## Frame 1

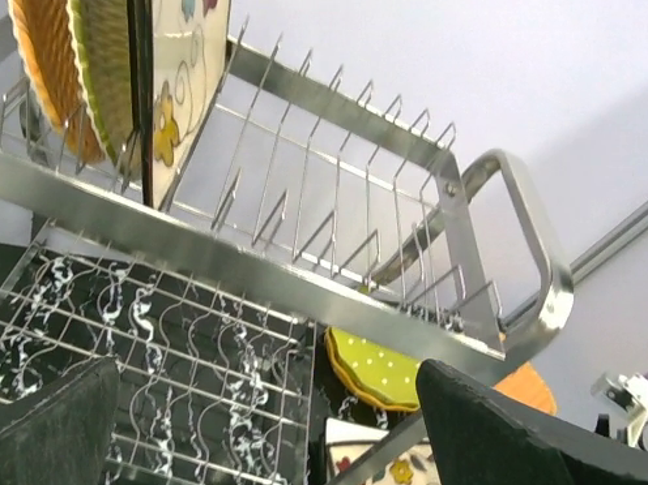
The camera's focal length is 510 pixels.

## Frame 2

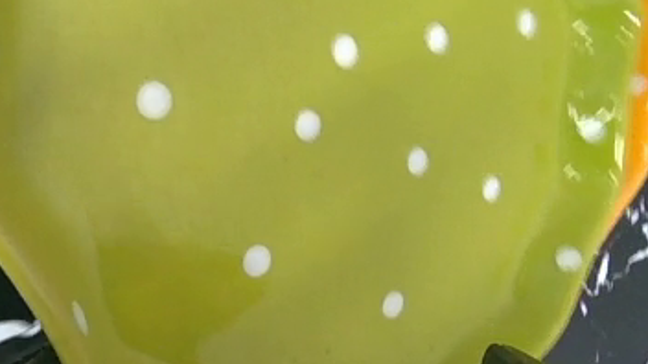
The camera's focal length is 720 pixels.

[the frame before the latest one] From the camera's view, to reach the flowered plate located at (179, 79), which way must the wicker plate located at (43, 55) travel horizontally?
right
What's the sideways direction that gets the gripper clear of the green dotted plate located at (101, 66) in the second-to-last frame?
right
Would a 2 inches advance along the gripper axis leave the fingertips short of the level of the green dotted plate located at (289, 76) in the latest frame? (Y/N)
Y.
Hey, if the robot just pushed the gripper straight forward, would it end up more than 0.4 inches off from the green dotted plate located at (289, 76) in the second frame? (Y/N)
Y.
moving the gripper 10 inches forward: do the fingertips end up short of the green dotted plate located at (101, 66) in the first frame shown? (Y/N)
N.
